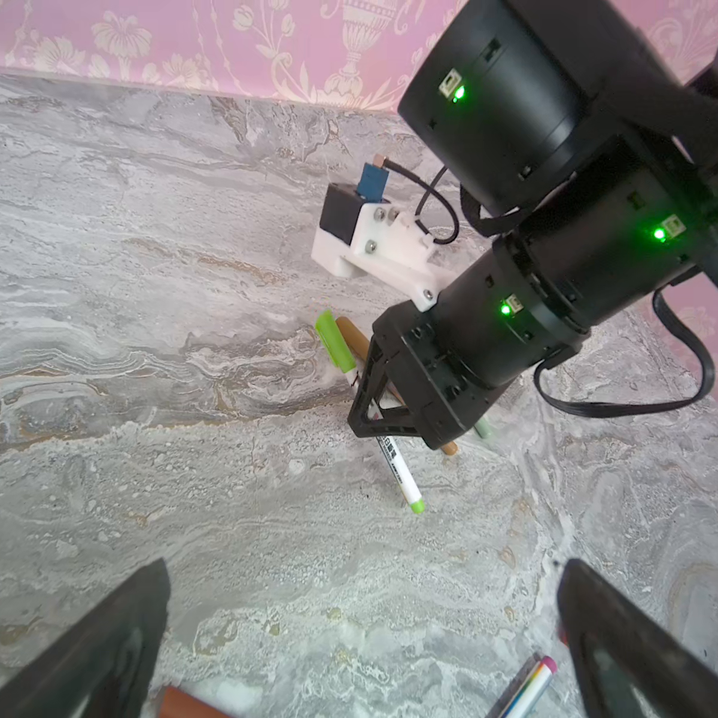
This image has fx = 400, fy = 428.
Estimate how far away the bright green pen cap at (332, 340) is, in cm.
28.6
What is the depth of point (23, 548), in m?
0.193
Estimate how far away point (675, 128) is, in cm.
12.3
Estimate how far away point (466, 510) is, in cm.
30.0
